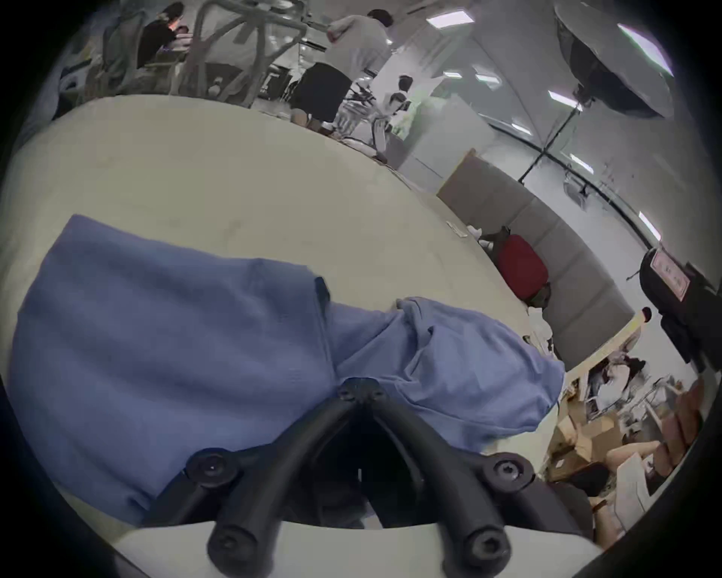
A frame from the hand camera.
### how far is it pixel <356, 446> to pixel <446, 152>
(1) 201.6 inches
(2) 138.4 inches
(3) 95.1 inches
2

### how far is it pixel <446, 242> to pixel <414, 388>
(1) 9.5 inches
(2) 5.1 inches
(3) 2.7 inches
(4) 17.6 inches
4

### how far is it pixel <378, 145> to pixel <214, 198>
(1) 68.0 inches
(2) 38.3 inches
(3) 21.6 inches
(4) 120.9 inches
4

### Estimate the distance between the camera and pixel <356, 446>.
(1) 5.6 inches
(2) 3.0 inches
2

